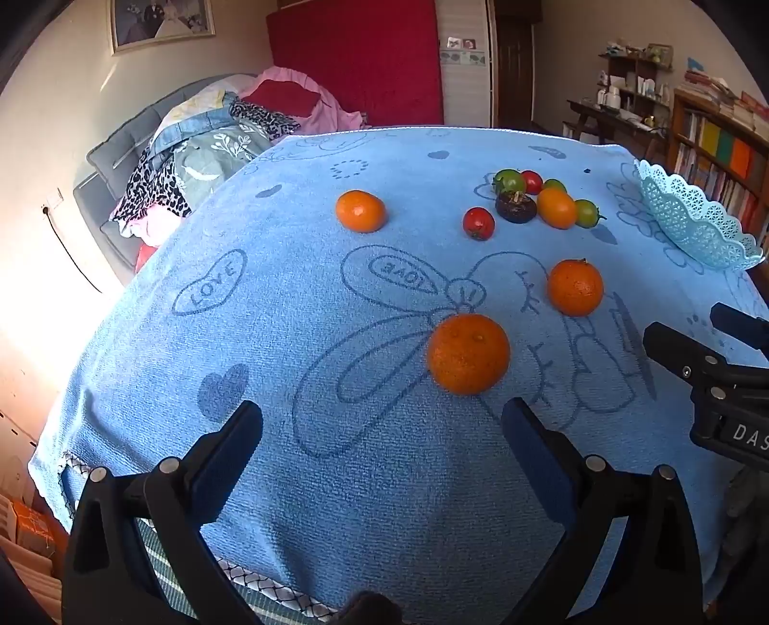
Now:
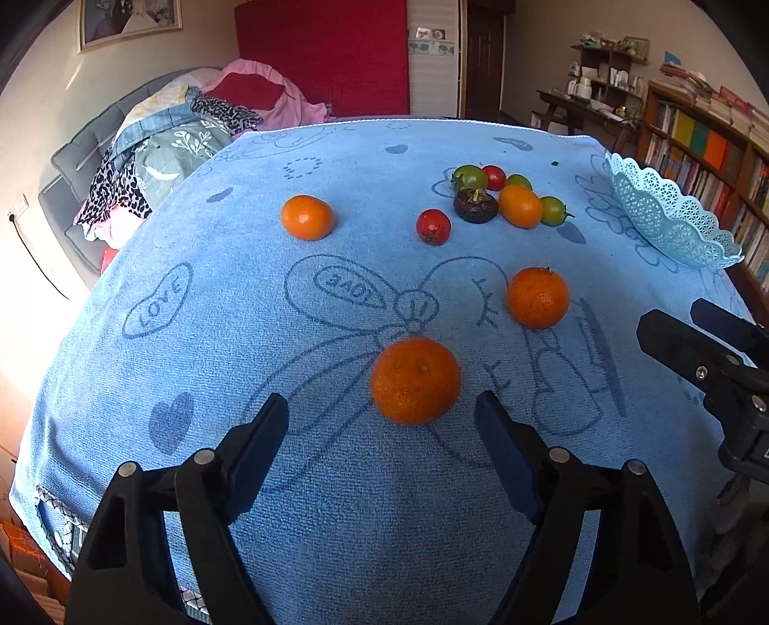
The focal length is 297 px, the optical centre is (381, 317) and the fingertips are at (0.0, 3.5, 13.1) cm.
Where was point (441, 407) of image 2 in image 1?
[493, 377]
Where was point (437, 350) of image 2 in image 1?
[490, 324]
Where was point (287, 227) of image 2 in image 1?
[341, 219]
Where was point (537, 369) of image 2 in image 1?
[575, 352]
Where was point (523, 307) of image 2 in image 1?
[562, 295]
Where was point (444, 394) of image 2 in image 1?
[496, 365]
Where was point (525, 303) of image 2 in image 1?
[564, 291]
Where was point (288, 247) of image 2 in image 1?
[342, 238]
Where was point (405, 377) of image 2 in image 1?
[463, 345]
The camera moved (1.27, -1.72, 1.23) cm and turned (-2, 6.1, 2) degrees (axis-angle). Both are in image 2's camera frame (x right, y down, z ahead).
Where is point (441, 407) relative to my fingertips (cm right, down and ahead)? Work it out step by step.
Match in image 1: (493, 377)
Lens distortion: small
Without the rotation = (493, 377) rotated by (2, -6.1, -2) degrees = (459, 361)
Disparity in y = 361 - 407 = -46 px
Pixels from centre = 361 - 317 = 44 px
Depth = (focal length * move down - pixels from centre * move ahead) / disparity = (297 * (-1.72) - 44 * 1.23) / (-46) = (-510.84 - 54.12) / (-46) = -564.96 / (-46) = 12.3 cm
Right of the camera: about 2.6 cm
Down from the camera: about 3.9 cm
From the fingertips = (right, down, depth) - fingertips = (2.6, 3.9, 12.3) - (0.0, 3.5, 13.1) = (2.6, 0.4, -0.8) cm
Is that point where the fingertips would close? maybe
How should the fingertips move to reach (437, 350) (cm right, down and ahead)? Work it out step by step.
Match in image 1: (490, 324)
Lens distortion: small
Without the rotation = (490, 324) rotated by (2, -6.1, -2) degrees = (455, 310)
Disparity in y = 310 - 350 = -40 px
Pixels from centre = 310 - 317 = -7 px
Depth = (focal length * move down - pixels from centre * move ahead) / disparity = (297 * (-1.72) - (-7) * 1.23) / (-40) = (-510.84 - (-8.61)) / (-40) = -502.23 / (-40) = 12.6 cm
Right of the camera = (x - centre x) * depth / focal length = (437 - 381) * 12.6 / 297 = 2.4 cm
Down from the camera = (y - centre y) * depth / focal length = (350 - 317) * 12.6 / 297 = 1.4 cm
From the fingertips = (right, down, depth) - fingertips = (2.4, 1.4, 12.6) - (0.0, 3.5, 13.1) = (2.4, -2.1, -0.5) cm
Is that point where the fingertips would close? no
